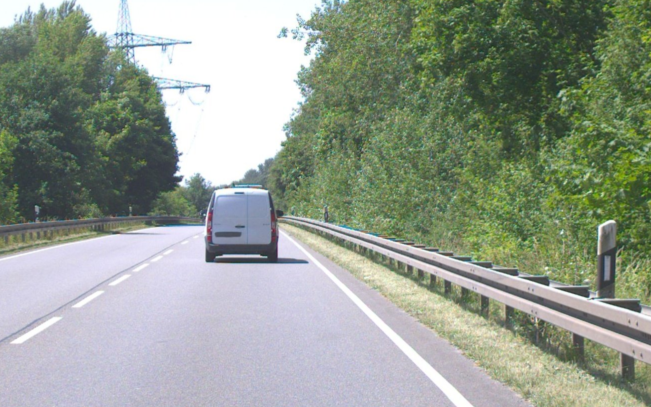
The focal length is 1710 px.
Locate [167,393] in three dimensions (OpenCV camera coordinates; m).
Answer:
(-1.22, 1.45, 13.16)

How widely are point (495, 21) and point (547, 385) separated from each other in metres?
24.7

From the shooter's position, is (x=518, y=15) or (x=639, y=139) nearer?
(x=639, y=139)

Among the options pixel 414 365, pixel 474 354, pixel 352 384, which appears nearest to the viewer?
pixel 352 384

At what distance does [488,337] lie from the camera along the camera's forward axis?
17587 mm

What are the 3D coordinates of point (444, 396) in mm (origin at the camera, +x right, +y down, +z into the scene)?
(909, 1463, 13104)

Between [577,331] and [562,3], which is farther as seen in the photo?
[562,3]

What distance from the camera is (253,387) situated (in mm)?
13713

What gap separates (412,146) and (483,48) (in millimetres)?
14934

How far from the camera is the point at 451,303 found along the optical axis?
75.9 feet

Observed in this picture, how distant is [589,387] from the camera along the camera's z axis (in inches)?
512

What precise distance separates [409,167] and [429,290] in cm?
2507

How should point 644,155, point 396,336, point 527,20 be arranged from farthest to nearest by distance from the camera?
point 527,20 > point 644,155 > point 396,336

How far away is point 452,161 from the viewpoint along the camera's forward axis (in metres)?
50.5

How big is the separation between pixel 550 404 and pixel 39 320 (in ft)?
32.2

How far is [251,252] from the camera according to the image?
40161mm

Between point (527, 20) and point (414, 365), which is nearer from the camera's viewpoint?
point (414, 365)

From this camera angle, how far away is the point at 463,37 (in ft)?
128

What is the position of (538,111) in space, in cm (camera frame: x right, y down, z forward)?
(520, -223, 4205)

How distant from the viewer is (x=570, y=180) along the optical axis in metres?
31.1

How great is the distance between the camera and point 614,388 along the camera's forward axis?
42.1ft

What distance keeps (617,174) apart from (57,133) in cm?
5449

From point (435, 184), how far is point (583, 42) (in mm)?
12125
